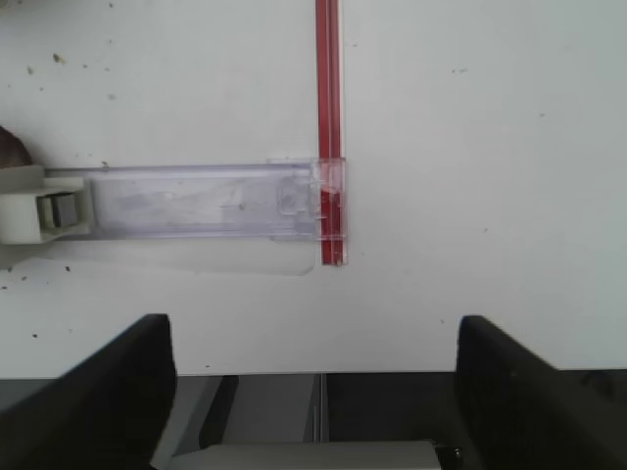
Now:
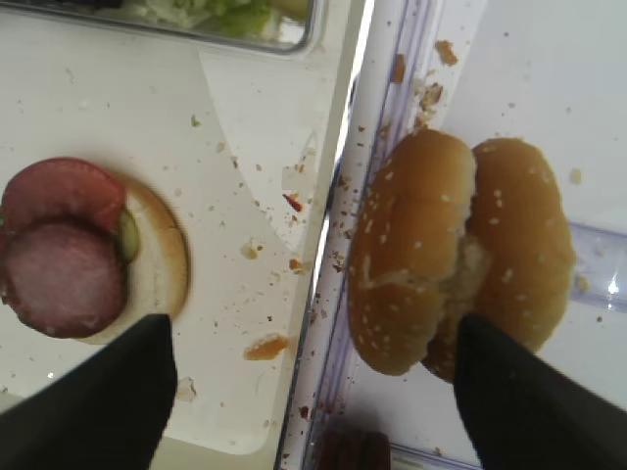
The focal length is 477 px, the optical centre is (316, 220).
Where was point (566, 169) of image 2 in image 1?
out of view
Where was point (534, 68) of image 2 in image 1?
out of view
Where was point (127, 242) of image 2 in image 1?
out of view
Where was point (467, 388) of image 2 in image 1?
on the gripper
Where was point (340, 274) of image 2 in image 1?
out of view
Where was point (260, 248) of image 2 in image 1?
out of view
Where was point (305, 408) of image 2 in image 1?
out of view
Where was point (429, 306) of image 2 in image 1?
out of view
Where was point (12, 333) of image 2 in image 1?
out of view
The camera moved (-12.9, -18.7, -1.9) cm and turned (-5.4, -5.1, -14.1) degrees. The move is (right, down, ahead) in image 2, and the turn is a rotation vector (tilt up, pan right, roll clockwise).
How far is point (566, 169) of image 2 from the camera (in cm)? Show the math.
Same point in image 1: out of view, so can't triangulate
Depth ≈ 20.4 cm
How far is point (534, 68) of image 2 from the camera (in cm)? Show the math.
Same point in image 1: out of view, so can't triangulate
Depth ≈ 19.7 cm
